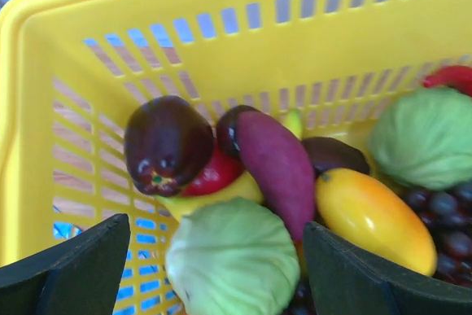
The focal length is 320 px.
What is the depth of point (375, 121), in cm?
35.6
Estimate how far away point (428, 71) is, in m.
0.276
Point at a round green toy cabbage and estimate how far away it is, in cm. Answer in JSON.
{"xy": [232, 261], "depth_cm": 20.9}
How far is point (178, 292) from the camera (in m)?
0.223
